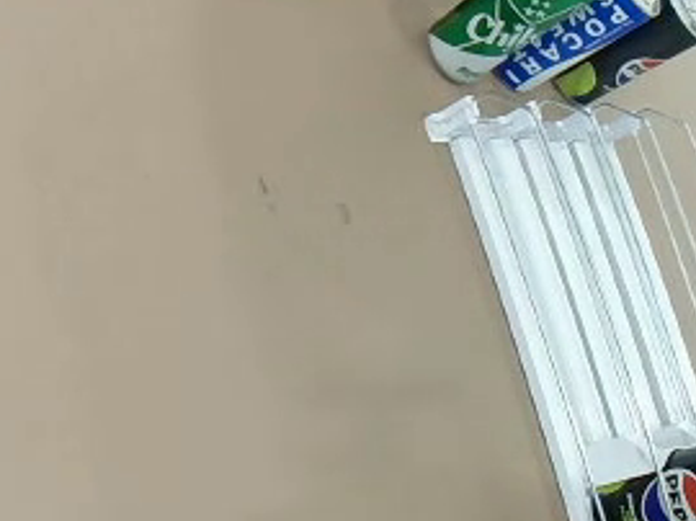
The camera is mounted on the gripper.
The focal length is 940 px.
Prompt: Which is closer: the surface at x=155, y=145, the surface at x=485, y=256?
Response: surface at x=155, y=145

Prompt: how far away is the surface at x=109, y=76 from the camera in this shot
In centimeters, please. Digits only.
Response: 47.0

Prompt: How far off is the surface at x=532, y=109 from whoever took this picture in centimeters? Digits only.
Response: 66.4

Prompt: Depth-wise, which is further back, the surface at x=290, y=171 or the surface at x=656, y=241?
Response: surface at x=656, y=241

Prompt: What's the distance to the surface at x=220, y=60 from the camera position in centimeters? Digits only.
Response: 52.3

Prompt: How far apart are the surface at x=656, y=241 and the surface at x=290, y=171 in real space, point to point in centimeters? Digits only.
Response: 39.6

